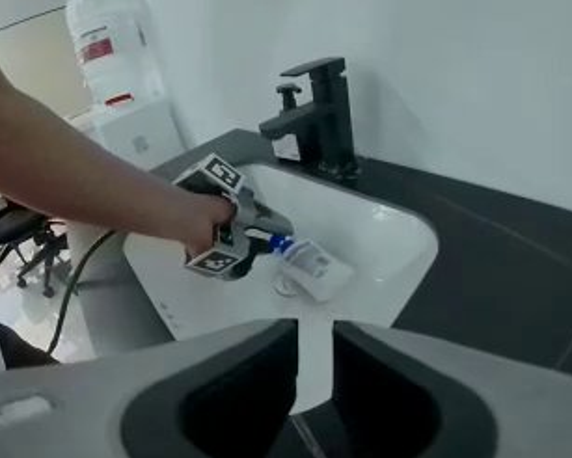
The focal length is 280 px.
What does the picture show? A person's arm holds a gripper with black-and-white markers near a white bottle with a blue top in a white sink, beside a black faucet and dark countertop.
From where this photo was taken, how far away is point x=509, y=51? About 8.7 inches.
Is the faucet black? Yes, it is black.
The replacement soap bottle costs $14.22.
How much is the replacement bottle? $14.22
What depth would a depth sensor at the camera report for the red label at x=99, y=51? About 29.1 inches.
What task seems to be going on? Someone seems to be using a hand-held gripper to pick up or place a bottle in a sink.
